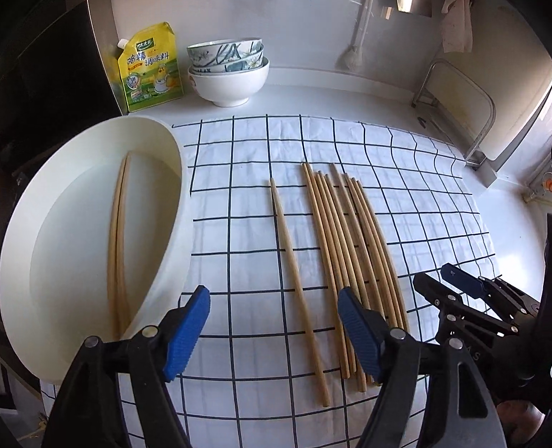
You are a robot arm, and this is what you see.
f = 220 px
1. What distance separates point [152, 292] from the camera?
That's 10.3cm.
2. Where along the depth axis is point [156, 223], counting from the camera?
Roughly 18.8cm from the viewpoint.
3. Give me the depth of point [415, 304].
Depth: 18.5cm.
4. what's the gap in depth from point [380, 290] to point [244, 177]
5.7cm.
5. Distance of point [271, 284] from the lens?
About 19.0cm from the camera.
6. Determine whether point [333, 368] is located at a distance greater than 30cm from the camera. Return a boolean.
False
